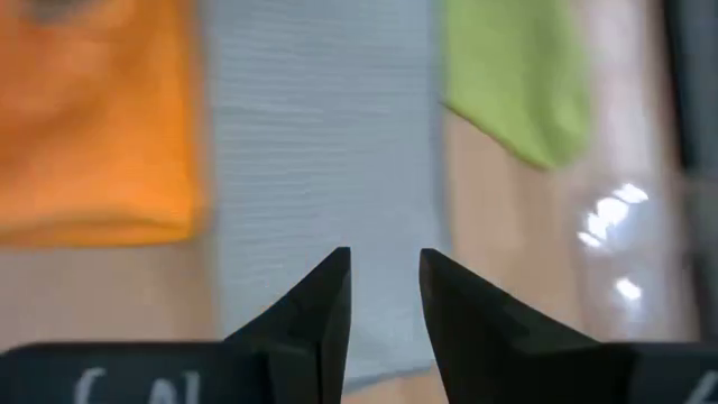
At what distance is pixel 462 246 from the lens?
11.44 inches

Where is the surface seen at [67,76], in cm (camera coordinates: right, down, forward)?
(-14.4, -6.2, 17.8)

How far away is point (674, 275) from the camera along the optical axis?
401mm

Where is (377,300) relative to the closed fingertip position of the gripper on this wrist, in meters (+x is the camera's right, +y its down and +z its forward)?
(0.002, 0.052, 0.152)

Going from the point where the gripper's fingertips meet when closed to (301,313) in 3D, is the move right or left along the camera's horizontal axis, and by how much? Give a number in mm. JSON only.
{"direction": "left", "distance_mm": 21}

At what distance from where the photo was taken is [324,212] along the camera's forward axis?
0.246 meters

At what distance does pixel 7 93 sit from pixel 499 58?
12.60 inches

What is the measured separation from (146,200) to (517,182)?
0.278m

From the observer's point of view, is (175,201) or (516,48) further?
(516,48)

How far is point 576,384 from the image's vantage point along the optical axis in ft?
0.148

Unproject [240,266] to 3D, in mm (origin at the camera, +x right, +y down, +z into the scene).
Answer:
(-74, 40, 226)

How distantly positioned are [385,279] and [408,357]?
6.2 cm

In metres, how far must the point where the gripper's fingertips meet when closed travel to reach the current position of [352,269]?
0.148

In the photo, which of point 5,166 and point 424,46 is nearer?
point 5,166

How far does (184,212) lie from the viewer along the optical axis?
0.204m

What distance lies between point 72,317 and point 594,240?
0.413 meters

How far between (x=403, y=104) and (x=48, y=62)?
20.6 centimetres

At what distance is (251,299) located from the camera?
9.00 inches

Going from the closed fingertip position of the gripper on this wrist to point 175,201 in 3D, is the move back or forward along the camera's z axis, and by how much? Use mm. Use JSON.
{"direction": "forward", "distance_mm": 92}

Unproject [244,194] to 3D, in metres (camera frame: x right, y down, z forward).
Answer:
(-0.072, -0.005, 0.226)

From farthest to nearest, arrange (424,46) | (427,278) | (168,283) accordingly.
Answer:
(424,46) → (168,283) → (427,278)

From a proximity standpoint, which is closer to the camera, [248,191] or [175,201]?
[175,201]

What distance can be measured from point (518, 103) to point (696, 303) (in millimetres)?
338

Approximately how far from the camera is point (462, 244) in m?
0.291

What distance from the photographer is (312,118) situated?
0.796 feet

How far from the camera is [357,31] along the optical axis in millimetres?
255

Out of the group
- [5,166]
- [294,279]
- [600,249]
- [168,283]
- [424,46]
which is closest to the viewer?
[5,166]
